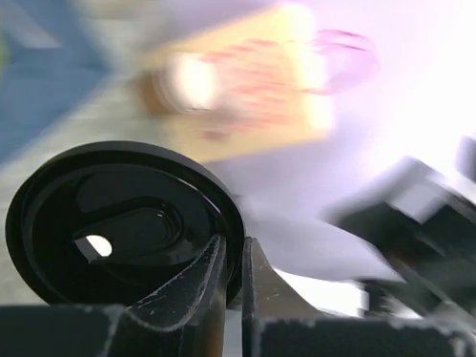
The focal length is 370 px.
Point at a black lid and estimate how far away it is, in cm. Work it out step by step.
Pixel: (139, 196)
Opposite edges: (6, 222), (242, 222)
Apparent size = 242 - 6 = 236 px
True size ≈ 8.8 cm
Depth = focal length × true size / apparent size = 370 × 8.8 / 236 = 13.8 cm
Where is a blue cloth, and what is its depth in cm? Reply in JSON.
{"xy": [44, 83], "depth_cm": 47.8}
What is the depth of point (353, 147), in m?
0.765
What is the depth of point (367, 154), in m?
0.761
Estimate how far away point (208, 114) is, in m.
0.656
